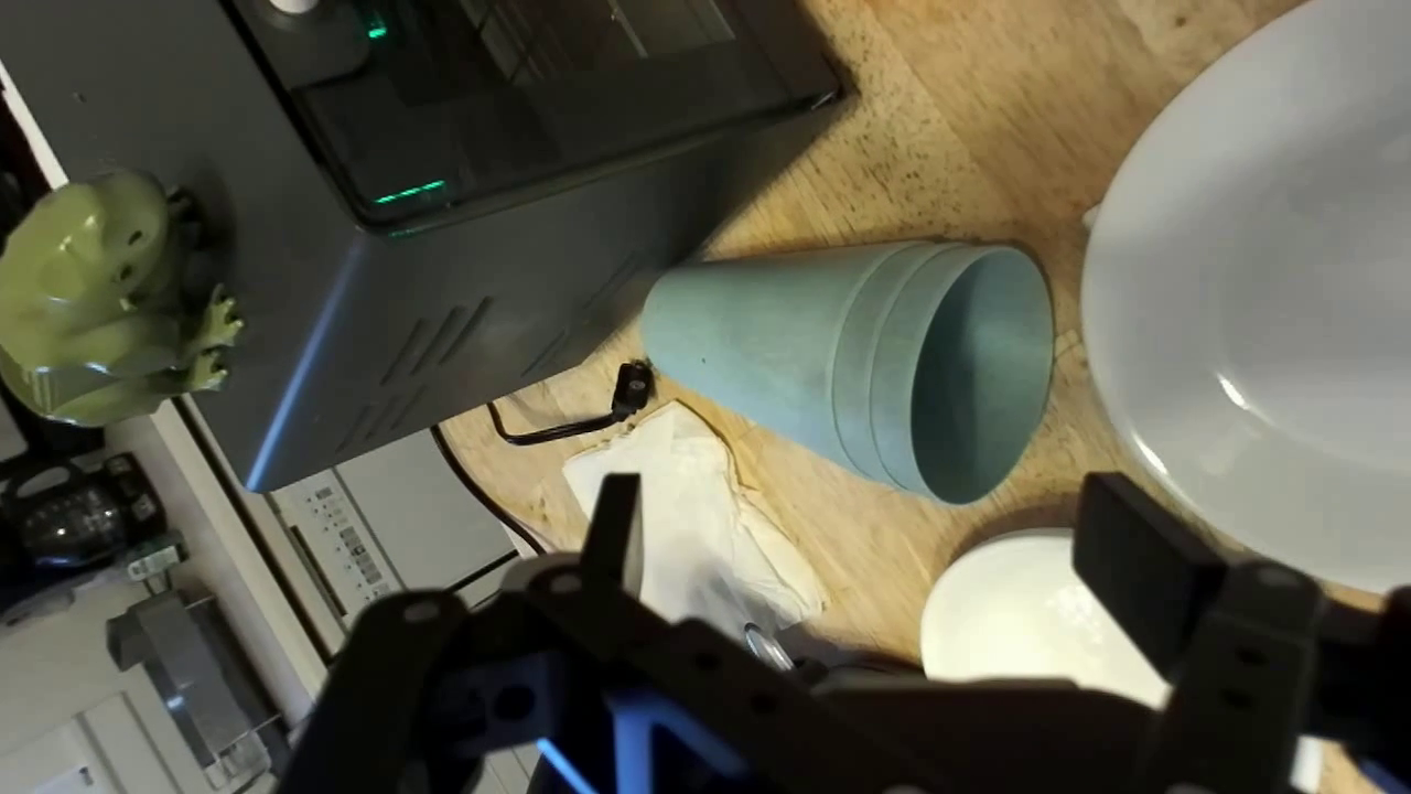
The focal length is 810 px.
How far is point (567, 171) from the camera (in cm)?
22.8
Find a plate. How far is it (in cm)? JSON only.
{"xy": [1268, 275], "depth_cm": 24.6}
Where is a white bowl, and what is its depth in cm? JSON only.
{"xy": [1005, 618], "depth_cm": 34.5}
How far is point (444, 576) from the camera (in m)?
1.368
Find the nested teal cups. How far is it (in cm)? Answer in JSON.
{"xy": [784, 346], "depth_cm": 28.5}
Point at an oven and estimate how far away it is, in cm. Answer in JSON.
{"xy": [518, 280], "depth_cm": 27.9}
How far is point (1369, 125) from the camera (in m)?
0.219
